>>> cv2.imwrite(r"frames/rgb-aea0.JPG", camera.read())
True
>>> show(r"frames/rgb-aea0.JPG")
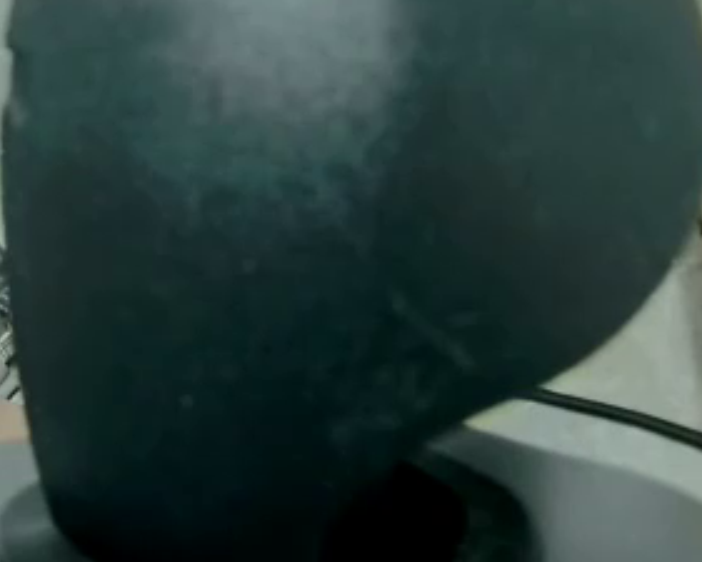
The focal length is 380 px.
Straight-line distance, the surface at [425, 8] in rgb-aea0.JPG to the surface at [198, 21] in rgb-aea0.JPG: 0.04 m.
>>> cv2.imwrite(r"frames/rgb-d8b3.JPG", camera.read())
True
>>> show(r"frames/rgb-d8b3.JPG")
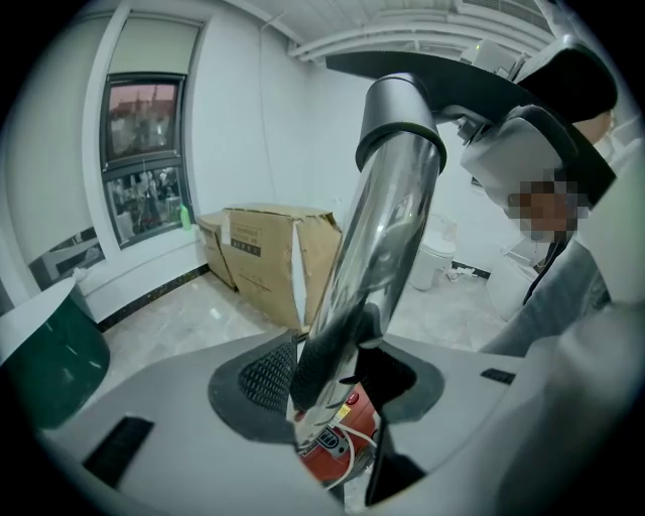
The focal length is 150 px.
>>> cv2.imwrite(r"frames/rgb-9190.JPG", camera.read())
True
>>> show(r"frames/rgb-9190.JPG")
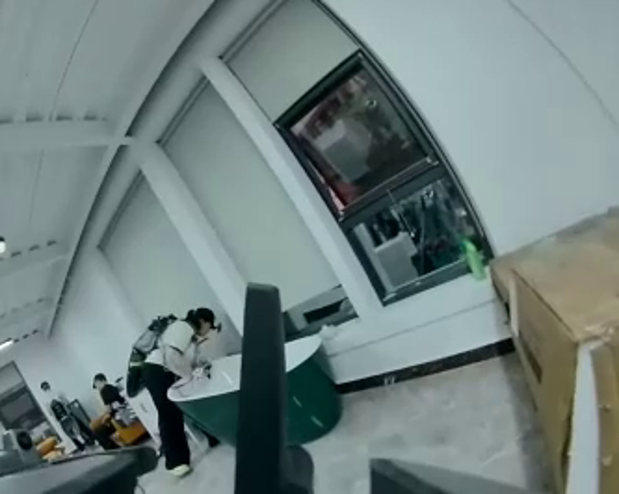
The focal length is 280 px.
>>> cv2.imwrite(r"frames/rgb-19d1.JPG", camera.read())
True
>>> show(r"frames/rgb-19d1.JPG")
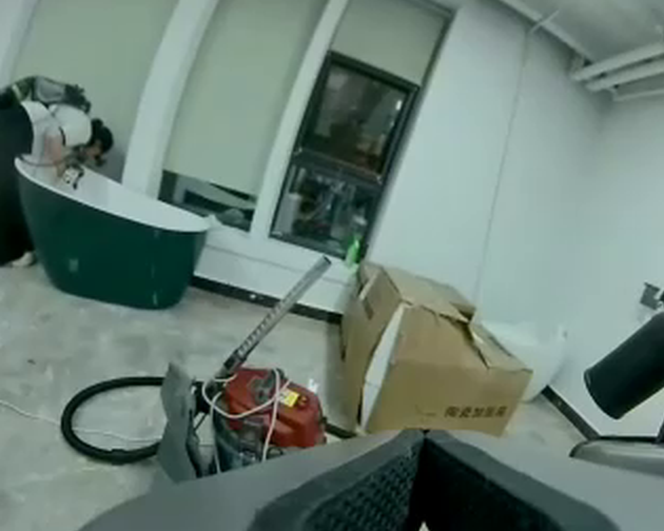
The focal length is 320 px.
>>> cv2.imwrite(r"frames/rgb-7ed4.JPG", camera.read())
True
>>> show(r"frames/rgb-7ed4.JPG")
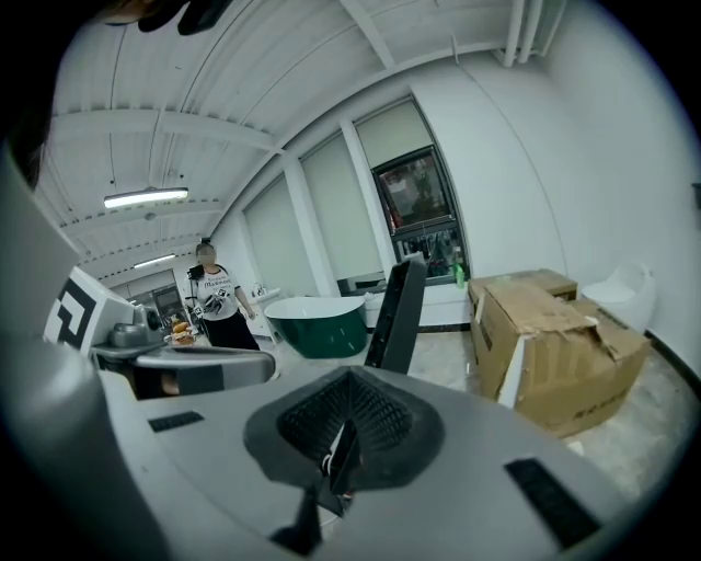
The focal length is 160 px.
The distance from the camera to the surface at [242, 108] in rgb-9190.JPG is 1.82 m.
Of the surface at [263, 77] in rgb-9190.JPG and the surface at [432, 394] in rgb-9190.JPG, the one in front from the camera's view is the surface at [432, 394] in rgb-9190.JPG.
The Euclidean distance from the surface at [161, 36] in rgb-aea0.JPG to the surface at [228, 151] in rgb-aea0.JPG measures 0.02 m.
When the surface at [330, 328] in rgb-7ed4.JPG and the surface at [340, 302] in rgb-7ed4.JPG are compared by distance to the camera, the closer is the surface at [330, 328] in rgb-7ed4.JPG.
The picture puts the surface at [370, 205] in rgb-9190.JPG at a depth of 1.88 m.
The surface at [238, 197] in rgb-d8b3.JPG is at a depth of 1.34 m.
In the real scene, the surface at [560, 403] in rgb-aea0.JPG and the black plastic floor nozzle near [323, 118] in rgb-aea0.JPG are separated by 1.08 m, point to point.
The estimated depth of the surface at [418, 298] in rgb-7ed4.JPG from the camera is 0.13 m.
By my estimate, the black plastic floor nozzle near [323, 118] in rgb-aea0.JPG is 0.05 m from the camera.
